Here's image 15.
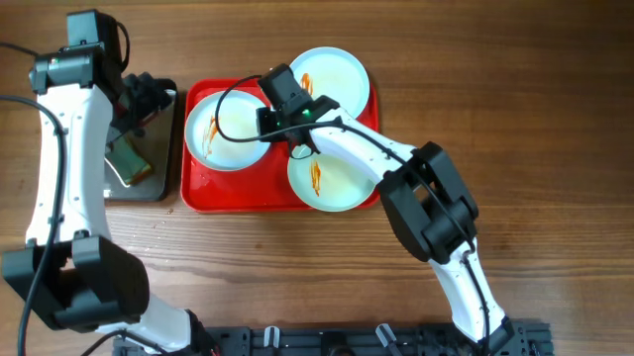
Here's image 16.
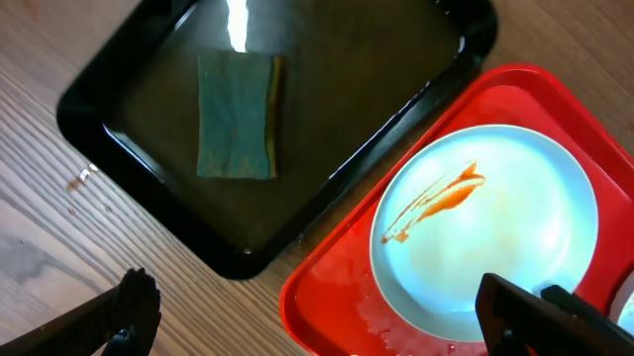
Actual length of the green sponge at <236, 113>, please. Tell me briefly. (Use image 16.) Estimated 0.092 m.
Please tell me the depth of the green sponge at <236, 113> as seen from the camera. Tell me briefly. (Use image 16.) Looks like 0.236 m.
